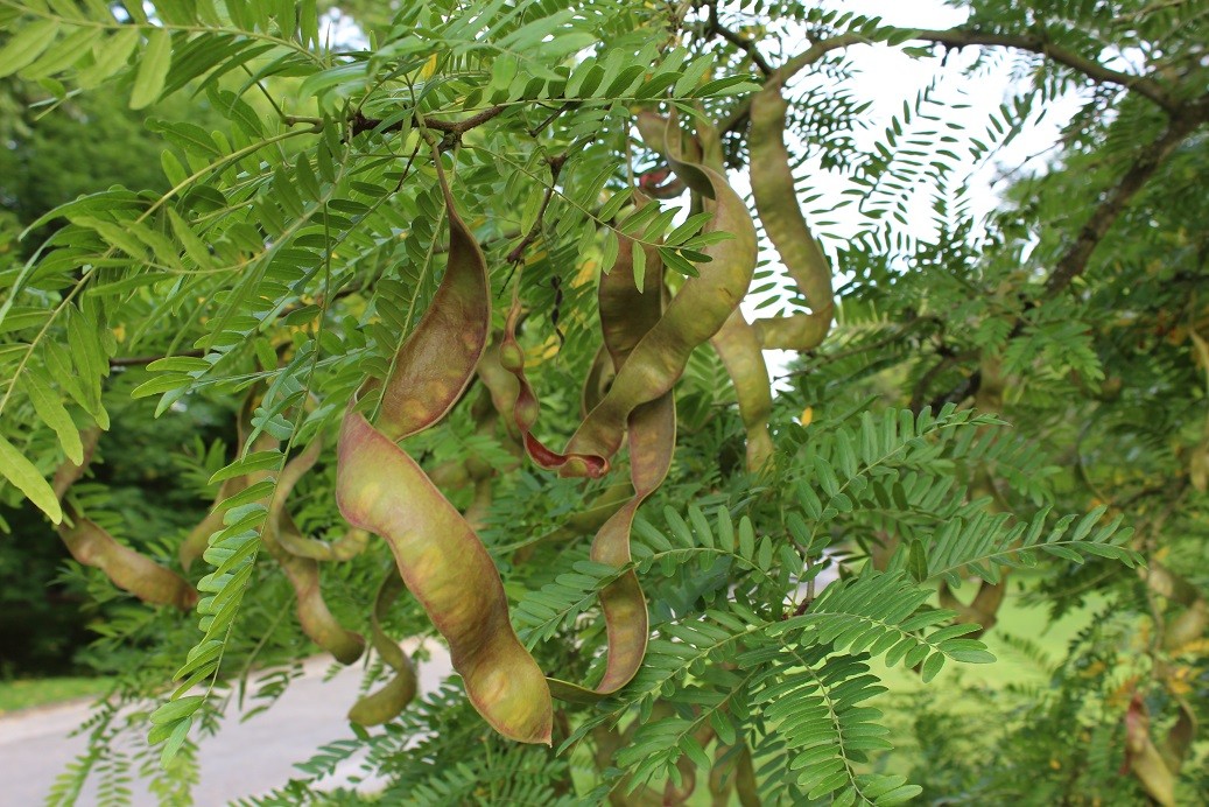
### If I'm looking through this camera, how far away is the seed pod at (x=423, y=506)?
47.3cm

### I'd like the distance from the camera to the small green pod at (x=645, y=475).
60.2cm

### How far is the spot at pixel (x=605, y=556) from where the picture was taken?
59.6cm

### How much farther into the scene does the spot at pixel (x=514, y=517) lie than the spot at pixel (x=709, y=314)?
22.1cm

### Tell me if the spot at pixel (x=459, y=311) is beyond 22cm from the camera.
yes

### Could you tell me how far apart the seed pod at (x=423, y=506) and the small green pod at (x=645, y=475) really are?
14.8cm

